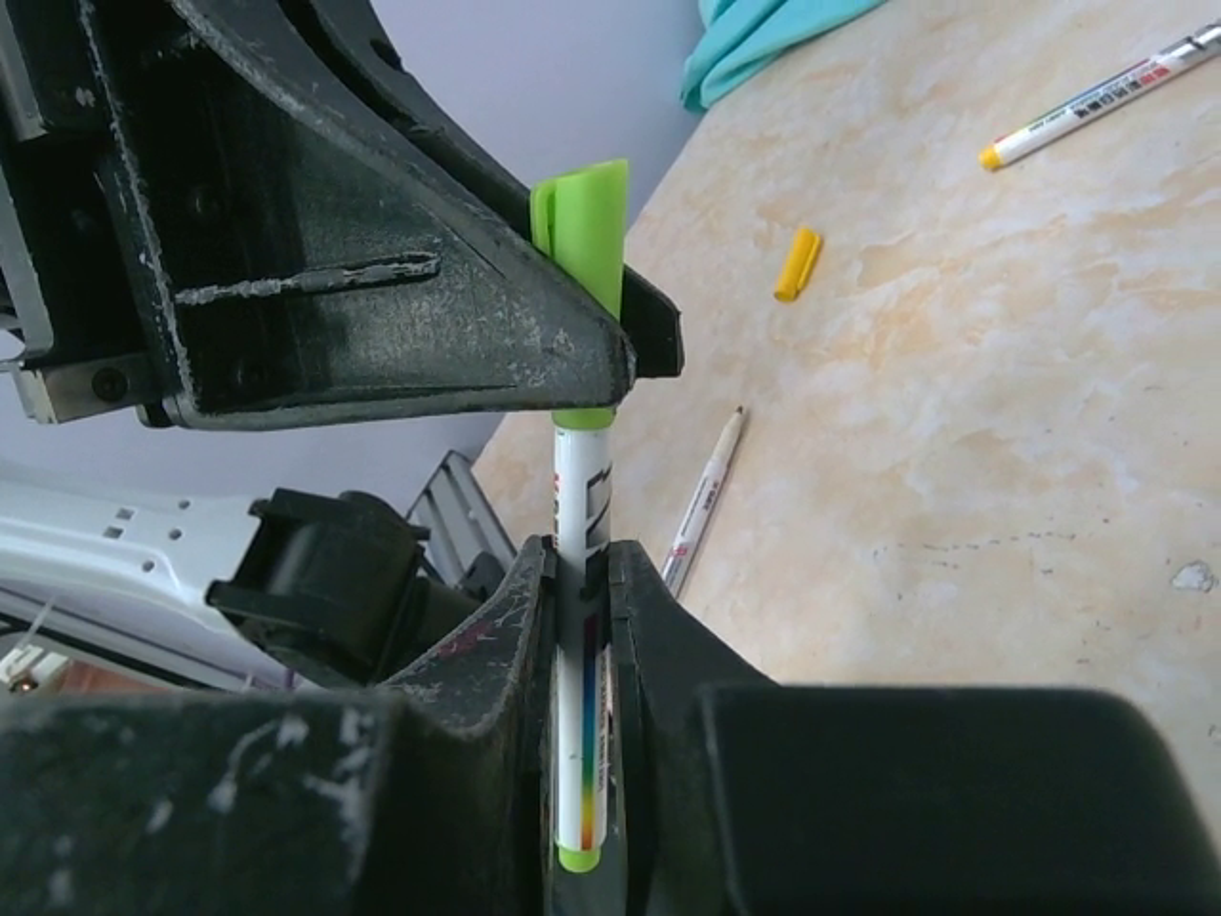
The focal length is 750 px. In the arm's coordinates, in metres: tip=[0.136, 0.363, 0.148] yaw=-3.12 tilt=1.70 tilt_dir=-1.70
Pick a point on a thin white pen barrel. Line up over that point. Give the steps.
Thin white pen barrel: at (582, 449)
Where the gripper would land: (591, 565)
Error right in the image ≈ 0.025 m
Error up in the image ≈ -0.007 m, ignoring height (the point only appears above the landing spot because of the viewpoint)
Image right, in the arm's axes = (cos(yaw), sin(yaw)) = (cos(-3.12), sin(-3.12)) = (-1.000, -0.022)
Image up, in the arm's axes = (-sin(yaw), cos(yaw)) = (0.022, -1.000)
Move = error right * image right + error up * image up = 0.025 * (-1.000, -0.022) + (-0.007) * (0.022, -1.000) = (-0.025, 0.006) m
New position = tip + move = (0.136, 0.363) + (-0.025, 0.006) = (0.111, 0.369) m
Length of the move = sqrt((-0.025)^2 + 0.006^2) = 0.026 m
Lined up already (within 0.02 m)? 0.026 >= 0.02, so no
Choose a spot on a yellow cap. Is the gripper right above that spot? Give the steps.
Yellow cap: at (807, 243)
Where the gripper would land: (591, 565)
Error right in the image ≈ 0.040 m
Error up in the image ≈ 0.274 m
Image right, in the arm's axes = (cos(yaw), sin(yaw)) = (cos(-3.12), sin(-3.12)) = (-1.000, -0.022)
Image up, in the arm's axes = (-sin(yaw), cos(yaw)) = (0.022, -1.000)
Move = error right * image right + error up * image up = 0.040 * (-1.000, -0.022) + 0.274 * (0.022, -1.000) = (-0.034, -0.275) m
New position = tip + move = (0.136, 0.363) + (-0.034, -0.275) = (0.102, 0.088) m
Length of the move = sqrt((-0.034)^2 + (-0.275)^2) = 0.277 m
Lined up (within 0.02 m)? 0.277 >= 0.02, so no
